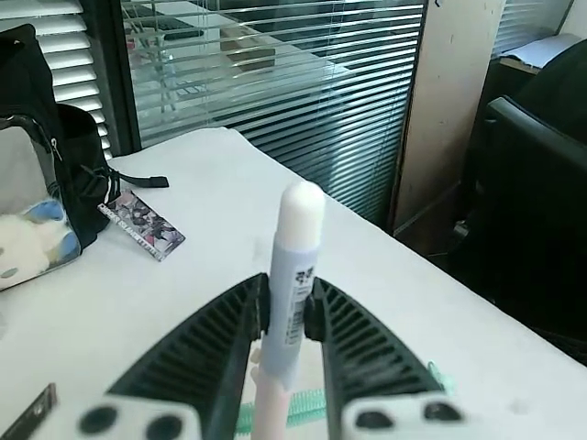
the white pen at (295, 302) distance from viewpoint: 5.2 inches.
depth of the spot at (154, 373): 3.5 inches.
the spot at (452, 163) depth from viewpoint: 55.4 inches.
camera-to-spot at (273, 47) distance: 32.2 inches.
